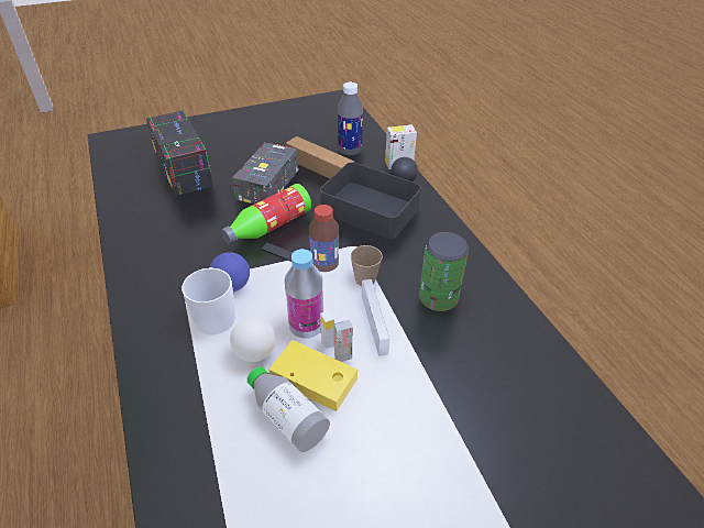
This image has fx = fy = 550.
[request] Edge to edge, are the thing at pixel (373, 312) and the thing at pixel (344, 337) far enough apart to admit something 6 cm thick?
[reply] Nope
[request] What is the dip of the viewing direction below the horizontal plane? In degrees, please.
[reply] 43°
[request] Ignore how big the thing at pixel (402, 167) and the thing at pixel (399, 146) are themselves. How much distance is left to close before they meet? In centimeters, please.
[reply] 2 cm
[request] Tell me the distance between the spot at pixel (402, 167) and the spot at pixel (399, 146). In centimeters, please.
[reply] 7 cm
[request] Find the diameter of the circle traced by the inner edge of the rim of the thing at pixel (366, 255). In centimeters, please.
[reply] 5 cm
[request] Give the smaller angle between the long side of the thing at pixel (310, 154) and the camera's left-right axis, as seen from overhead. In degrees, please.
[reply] 37°
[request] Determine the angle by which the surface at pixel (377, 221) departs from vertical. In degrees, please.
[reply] 0°
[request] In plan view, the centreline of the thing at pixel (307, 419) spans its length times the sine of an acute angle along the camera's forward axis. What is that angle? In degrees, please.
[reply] 46°
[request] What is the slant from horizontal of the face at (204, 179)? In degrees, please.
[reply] 90°
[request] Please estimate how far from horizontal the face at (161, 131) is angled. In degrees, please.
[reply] 1°
